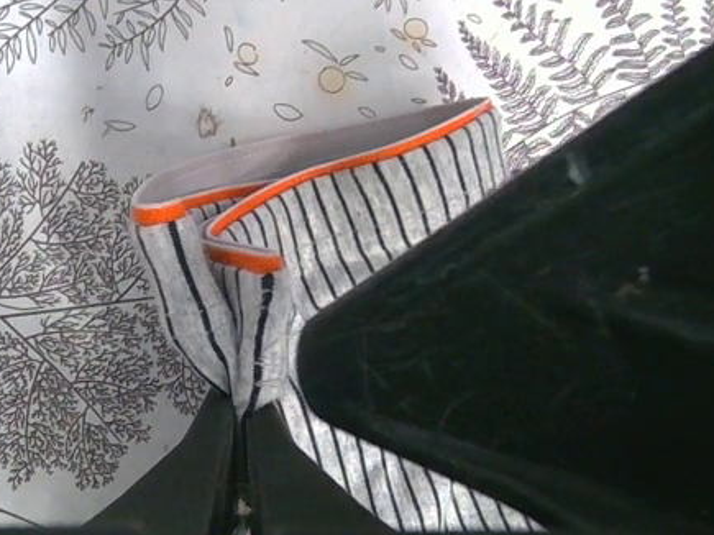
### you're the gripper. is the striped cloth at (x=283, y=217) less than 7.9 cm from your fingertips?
Yes

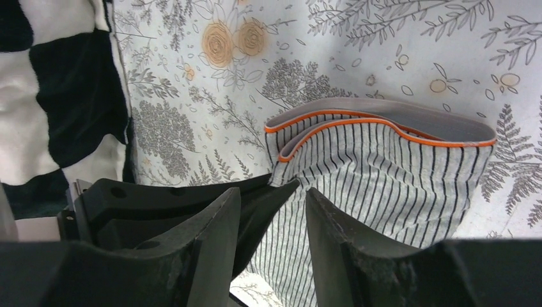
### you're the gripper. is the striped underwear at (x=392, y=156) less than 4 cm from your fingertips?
No

